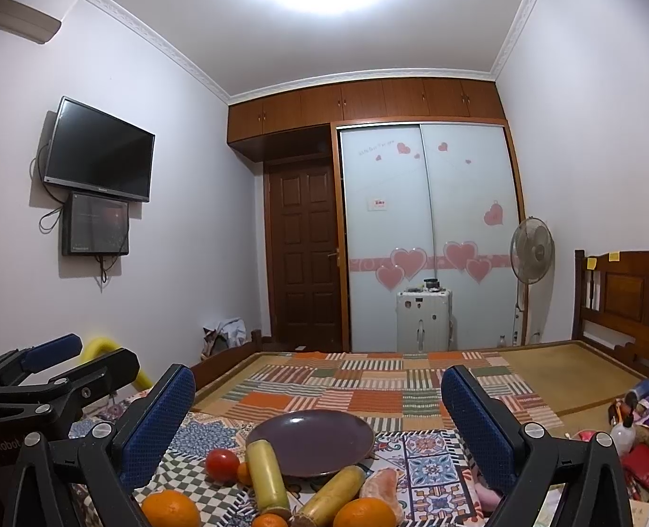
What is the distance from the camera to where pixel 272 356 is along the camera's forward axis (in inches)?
58.90

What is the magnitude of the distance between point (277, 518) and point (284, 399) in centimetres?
80.5

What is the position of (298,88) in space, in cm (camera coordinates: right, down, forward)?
(-22.6, -163.6, 236.9)

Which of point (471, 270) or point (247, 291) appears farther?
point (247, 291)

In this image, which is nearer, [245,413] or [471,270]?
[245,413]

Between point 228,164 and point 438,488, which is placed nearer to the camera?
point 438,488

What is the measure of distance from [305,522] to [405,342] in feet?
5.872

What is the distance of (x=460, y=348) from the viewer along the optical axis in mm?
2088

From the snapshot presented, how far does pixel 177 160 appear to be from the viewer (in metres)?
1.834

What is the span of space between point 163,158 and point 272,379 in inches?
62.44

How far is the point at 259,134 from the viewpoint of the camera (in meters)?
2.467

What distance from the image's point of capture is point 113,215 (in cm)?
119.3

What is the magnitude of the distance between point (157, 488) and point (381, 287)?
2143 millimetres

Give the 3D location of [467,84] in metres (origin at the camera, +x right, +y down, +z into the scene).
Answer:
(1.289, -1.646, 2.056)

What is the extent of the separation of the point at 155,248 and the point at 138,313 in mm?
431

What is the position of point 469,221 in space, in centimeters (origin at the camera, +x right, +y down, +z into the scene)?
(114.4, -34.8, 210.6)

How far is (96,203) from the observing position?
108.3 centimetres

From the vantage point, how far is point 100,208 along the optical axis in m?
1.108

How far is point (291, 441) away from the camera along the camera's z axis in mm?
395

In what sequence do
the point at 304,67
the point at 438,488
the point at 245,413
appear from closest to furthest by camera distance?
the point at 438,488 < the point at 245,413 < the point at 304,67

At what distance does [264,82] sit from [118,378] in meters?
2.870

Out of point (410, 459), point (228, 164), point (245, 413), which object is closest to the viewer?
point (410, 459)

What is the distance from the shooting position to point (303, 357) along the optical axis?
4.830ft
